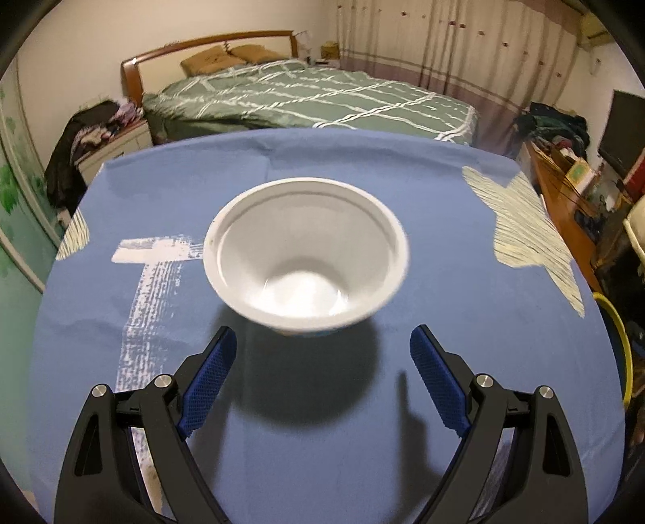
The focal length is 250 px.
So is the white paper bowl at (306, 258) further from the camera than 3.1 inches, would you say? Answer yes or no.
Yes
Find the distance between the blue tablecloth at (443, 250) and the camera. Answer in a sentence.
From where the picture was taken, the blue tablecloth at (443, 250) is about 7.1 inches away.
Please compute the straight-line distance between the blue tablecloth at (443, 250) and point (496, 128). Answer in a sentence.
The blue tablecloth at (443, 250) and point (496, 128) are 113.0 inches apart.
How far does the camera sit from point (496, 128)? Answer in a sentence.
The camera sees point (496, 128) at a depth of 73.0 inches.
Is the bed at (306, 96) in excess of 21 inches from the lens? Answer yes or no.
Yes
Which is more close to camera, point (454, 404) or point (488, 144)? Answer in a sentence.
Checking point (454, 404) against point (488, 144), the one with less depth is point (454, 404).
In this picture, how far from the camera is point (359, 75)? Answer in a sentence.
Point (359, 75) appears at a camera distance of 62.9 inches.
